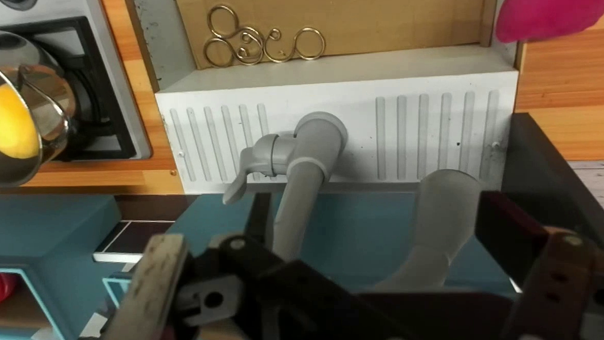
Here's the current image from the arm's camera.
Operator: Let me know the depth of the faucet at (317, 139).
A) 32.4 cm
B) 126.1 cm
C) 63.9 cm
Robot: A)
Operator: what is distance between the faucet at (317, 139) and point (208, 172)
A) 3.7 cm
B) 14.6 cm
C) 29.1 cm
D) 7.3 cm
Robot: B)
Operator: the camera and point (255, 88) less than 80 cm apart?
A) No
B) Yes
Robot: B)
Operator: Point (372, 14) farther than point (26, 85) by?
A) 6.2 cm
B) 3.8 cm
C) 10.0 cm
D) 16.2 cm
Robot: C)
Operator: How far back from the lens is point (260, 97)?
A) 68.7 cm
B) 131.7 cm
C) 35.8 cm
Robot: C)
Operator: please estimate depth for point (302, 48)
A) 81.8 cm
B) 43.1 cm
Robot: B)
